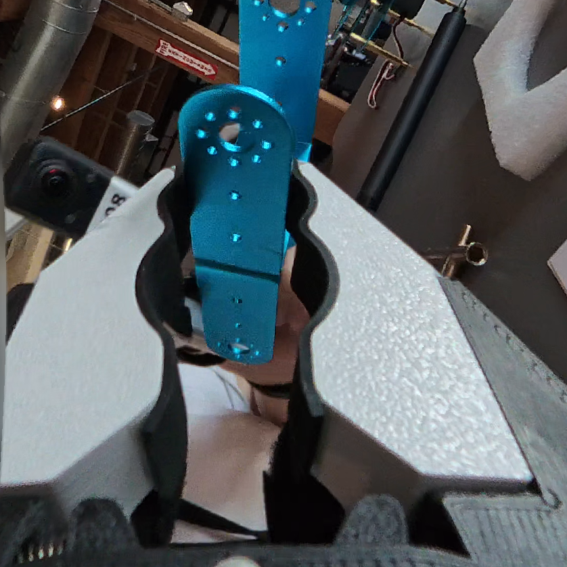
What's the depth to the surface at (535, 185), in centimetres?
20.4 centimetres.

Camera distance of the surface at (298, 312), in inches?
9.7 inches.

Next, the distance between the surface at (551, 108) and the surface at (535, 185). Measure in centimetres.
2.9 centimetres.

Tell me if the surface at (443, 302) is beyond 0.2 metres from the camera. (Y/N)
N.

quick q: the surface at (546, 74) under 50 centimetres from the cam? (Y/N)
Y.

